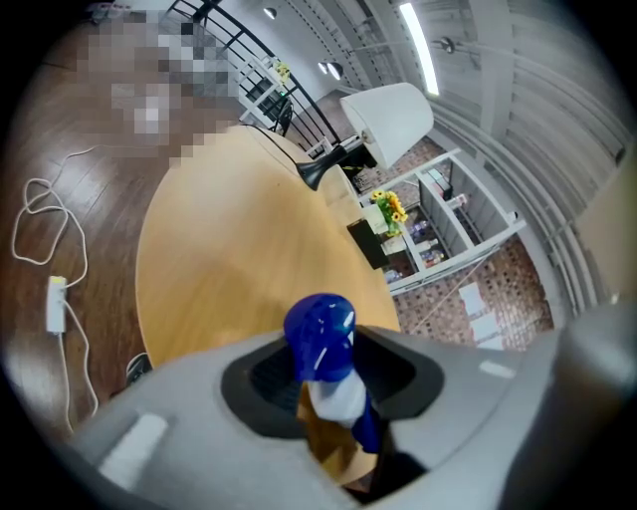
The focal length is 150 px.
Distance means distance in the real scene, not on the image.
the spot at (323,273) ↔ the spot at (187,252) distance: 20.5 cm
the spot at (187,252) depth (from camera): 9.2 cm
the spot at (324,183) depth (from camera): 51.9 cm
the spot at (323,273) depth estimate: 26.5 cm
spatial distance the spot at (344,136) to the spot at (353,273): 351.0 cm
